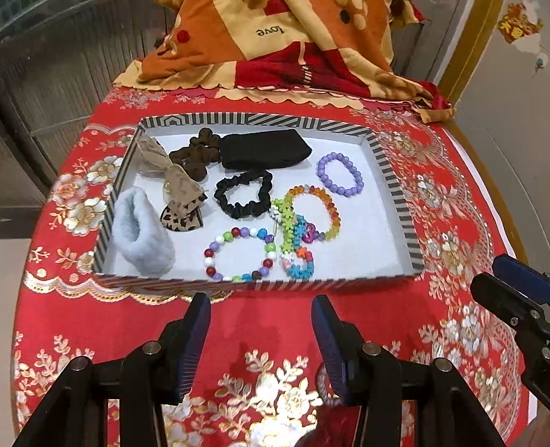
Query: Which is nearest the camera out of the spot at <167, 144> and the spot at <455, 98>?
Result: spot at <167, 144>
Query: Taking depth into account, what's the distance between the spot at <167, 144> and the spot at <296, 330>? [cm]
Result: 28.7
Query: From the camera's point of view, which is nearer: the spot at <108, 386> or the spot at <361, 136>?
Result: spot at <108, 386>
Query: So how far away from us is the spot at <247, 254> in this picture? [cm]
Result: 25.1
